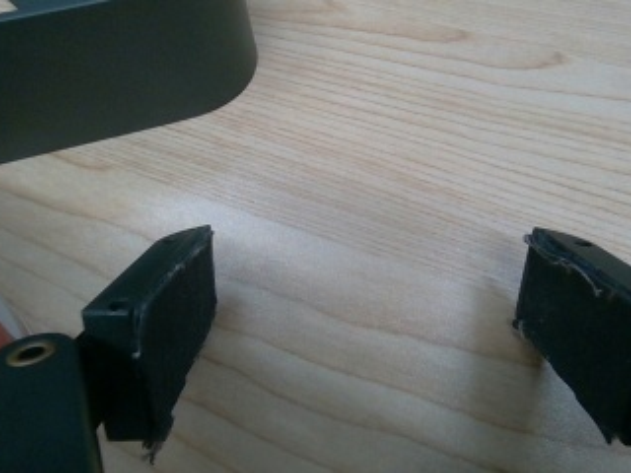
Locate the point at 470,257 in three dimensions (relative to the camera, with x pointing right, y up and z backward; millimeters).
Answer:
(40, -5, -110)

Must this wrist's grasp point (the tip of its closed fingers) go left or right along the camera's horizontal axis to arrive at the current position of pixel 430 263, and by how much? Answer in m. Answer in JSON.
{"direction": "right", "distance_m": 0.018}

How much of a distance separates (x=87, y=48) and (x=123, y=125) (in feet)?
0.09

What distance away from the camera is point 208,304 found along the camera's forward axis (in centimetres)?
8.9

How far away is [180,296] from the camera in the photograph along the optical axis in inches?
2.92

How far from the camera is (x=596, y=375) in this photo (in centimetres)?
6.6

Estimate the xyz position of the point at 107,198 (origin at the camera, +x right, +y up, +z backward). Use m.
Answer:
(-0.058, 0.011, -0.121)

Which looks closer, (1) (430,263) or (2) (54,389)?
(2) (54,389)

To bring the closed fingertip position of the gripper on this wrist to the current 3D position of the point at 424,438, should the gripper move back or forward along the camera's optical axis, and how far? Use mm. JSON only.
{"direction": "back", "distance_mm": 22}

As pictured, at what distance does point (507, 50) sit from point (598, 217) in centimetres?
6.8

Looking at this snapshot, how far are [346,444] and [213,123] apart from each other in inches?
3.85

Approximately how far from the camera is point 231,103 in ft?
0.45

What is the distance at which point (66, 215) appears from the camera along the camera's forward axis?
0.12 m

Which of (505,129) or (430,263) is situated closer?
(430,263)

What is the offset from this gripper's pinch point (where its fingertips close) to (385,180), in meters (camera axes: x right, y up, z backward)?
(0.009, 0.022, -0.009)

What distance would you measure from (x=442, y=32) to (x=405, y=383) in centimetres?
12.2

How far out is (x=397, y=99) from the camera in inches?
5.37

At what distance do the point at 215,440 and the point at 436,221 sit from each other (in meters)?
0.07

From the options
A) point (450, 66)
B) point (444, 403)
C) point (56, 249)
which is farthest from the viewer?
point (450, 66)

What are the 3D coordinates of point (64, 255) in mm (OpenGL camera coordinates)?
(-66, -5, -113)

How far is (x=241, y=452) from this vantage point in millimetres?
90

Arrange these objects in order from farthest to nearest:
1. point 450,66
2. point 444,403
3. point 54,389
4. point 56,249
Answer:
1. point 450,66
2. point 56,249
3. point 444,403
4. point 54,389

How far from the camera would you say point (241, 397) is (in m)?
0.10

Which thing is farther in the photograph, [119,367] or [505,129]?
[505,129]

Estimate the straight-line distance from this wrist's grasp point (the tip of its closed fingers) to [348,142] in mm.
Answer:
38

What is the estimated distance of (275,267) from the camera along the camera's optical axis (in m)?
0.11

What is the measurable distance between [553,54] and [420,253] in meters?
0.09
